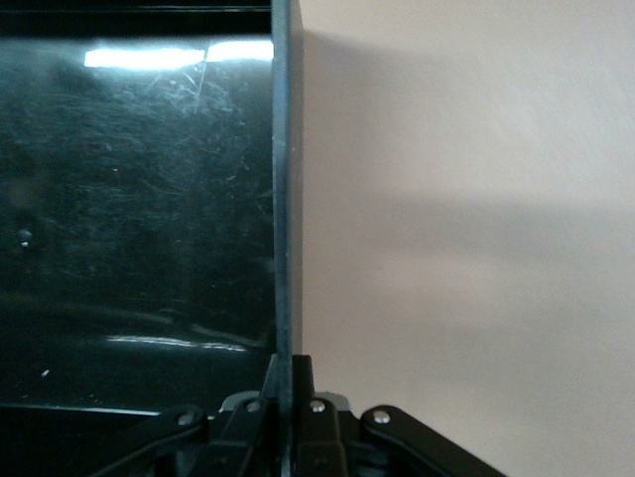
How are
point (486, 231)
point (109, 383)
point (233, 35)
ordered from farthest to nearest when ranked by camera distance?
point (109, 383) > point (486, 231) > point (233, 35)

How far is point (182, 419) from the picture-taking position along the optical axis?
0.356 ft

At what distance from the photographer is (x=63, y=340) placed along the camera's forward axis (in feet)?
0.735

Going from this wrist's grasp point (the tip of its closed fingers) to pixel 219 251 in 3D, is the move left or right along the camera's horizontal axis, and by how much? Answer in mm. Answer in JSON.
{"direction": "left", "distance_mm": 44}

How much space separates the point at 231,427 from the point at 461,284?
15.5cm

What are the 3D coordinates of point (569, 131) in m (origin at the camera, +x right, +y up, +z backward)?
(0.127, 0.055, -0.194)

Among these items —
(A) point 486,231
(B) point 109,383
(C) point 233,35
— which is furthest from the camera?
(B) point 109,383

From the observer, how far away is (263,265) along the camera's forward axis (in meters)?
0.210

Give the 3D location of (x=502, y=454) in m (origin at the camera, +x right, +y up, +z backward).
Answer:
(0.119, -0.139, -0.247)

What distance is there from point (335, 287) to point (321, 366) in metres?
0.051

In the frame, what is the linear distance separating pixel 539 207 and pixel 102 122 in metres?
0.232

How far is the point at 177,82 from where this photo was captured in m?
0.187

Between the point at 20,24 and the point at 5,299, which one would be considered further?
the point at 5,299

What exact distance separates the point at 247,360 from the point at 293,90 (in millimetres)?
172

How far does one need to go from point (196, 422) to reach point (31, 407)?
19.4cm

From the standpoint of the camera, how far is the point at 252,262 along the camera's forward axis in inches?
8.25

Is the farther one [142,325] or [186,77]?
[142,325]

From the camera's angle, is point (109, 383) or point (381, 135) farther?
point (109, 383)

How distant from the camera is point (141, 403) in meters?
0.231

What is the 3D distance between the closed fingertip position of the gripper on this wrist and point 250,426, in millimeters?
58

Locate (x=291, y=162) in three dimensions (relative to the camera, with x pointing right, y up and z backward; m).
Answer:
(-0.007, 0.019, -0.096)

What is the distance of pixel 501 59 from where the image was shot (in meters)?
0.186

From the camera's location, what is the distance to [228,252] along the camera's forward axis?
20.9 cm

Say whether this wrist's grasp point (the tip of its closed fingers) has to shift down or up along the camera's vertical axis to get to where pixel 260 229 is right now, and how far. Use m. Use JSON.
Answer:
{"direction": "up", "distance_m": 0.066}

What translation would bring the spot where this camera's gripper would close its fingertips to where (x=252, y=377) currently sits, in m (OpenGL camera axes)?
(-0.029, -0.021, -0.061)

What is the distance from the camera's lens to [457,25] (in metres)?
0.182

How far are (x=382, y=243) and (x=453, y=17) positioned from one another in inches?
4.57
